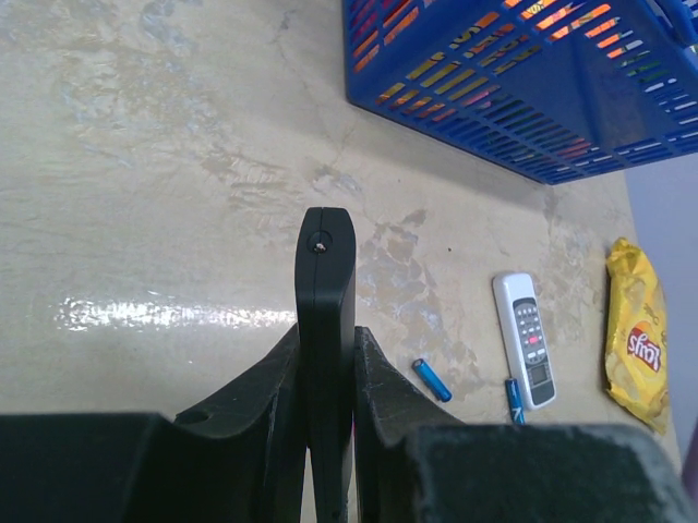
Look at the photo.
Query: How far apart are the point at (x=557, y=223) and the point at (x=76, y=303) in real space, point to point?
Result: 52.4cm
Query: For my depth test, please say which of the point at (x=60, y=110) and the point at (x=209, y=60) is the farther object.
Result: the point at (x=209, y=60)
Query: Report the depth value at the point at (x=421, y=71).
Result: 30.8cm
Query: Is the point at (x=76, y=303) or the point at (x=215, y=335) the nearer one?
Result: the point at (x=76, y=303)
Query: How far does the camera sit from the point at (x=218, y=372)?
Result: 24.3cm
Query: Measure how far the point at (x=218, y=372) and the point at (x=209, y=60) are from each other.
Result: 20.2cm
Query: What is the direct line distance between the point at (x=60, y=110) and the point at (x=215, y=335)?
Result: 14.4cm
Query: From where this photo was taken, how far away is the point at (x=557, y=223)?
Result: 54.2cm
